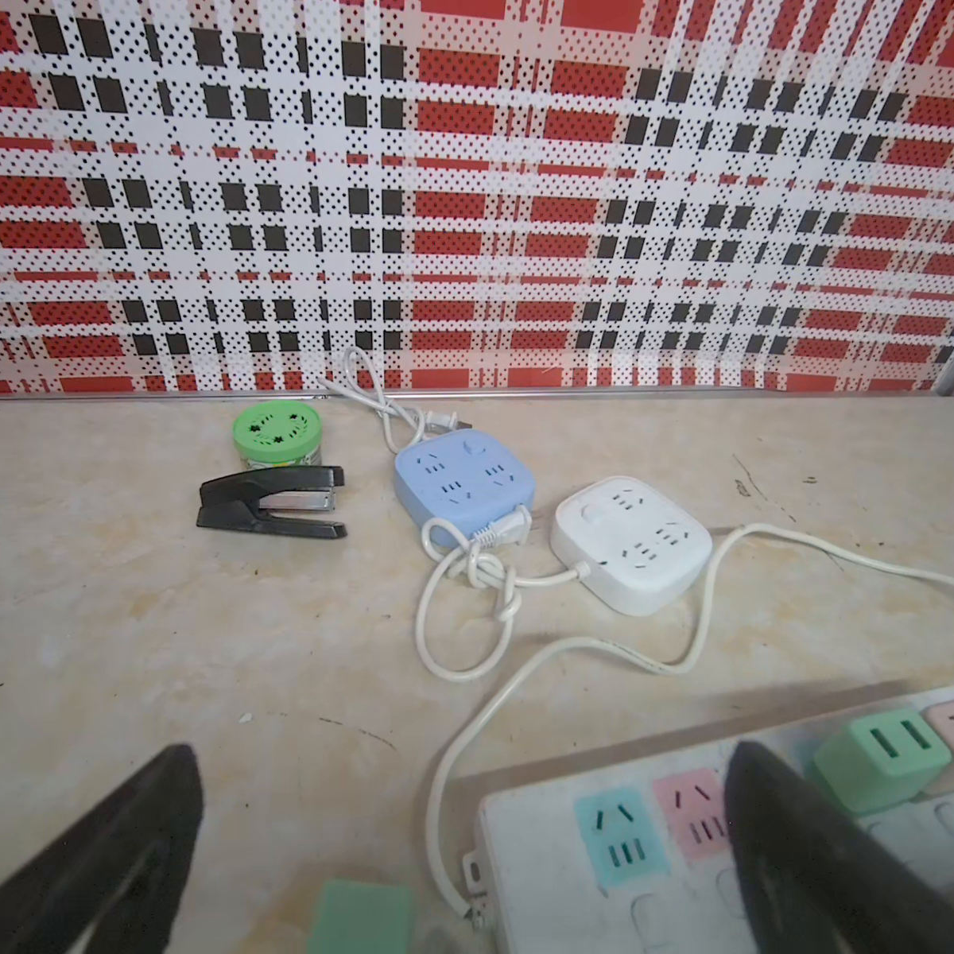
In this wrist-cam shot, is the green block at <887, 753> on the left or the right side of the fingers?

Right

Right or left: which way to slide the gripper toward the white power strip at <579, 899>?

Right

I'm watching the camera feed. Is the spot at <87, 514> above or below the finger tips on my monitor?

Above

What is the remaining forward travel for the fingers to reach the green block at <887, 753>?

9.7 centimeters

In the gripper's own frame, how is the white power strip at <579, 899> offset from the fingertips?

5.2 centimeters right, then 16.6 centimeters down, then 6.6 centimeters forward

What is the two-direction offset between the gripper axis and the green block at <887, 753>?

19.1 centimeters right, then 12.4 centimeters down

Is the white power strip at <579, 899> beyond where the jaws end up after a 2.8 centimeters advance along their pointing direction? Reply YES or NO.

YES

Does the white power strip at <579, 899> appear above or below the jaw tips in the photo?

Below

